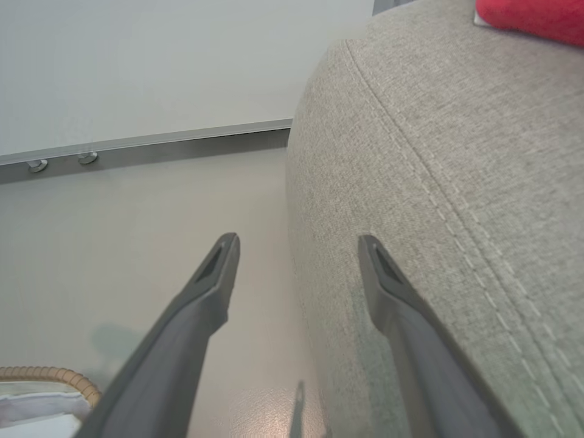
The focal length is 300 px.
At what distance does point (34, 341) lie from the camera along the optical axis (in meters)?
0.395

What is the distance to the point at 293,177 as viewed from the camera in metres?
0.232

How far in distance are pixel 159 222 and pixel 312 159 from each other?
16.06 inches

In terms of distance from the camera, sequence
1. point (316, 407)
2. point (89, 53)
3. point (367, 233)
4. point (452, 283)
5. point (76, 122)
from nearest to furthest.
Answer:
point (452, 283), point (367, 233), point (316, 407), point (89, 53), point (76, 122)

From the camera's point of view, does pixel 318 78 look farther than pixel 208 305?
Yes

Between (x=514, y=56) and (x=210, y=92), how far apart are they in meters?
0.456

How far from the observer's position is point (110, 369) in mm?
372

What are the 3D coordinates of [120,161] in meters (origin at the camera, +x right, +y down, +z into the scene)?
(-0.361, -0.120, 0.615)

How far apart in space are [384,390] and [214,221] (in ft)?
1.435

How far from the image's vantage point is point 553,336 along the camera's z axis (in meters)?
0.077

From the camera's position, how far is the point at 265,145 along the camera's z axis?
2.061ft

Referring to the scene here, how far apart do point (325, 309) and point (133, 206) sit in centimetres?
48.9

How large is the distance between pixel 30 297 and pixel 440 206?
1.865 feet

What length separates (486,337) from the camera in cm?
8.7

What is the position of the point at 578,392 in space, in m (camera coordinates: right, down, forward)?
(0.070, 0.042, 0.070)

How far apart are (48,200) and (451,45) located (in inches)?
26.91

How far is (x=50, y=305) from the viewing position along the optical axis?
425mm

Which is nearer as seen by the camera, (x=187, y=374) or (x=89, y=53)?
(x=187, y=374)

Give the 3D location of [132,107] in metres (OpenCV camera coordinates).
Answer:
(-0.267, -0.187, 0.491)

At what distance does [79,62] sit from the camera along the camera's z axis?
0.423 metres

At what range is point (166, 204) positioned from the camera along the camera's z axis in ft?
1.767

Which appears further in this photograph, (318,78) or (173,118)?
(173,118)

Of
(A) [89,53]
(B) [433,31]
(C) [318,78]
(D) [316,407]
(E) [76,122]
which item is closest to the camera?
(B) [433,31]
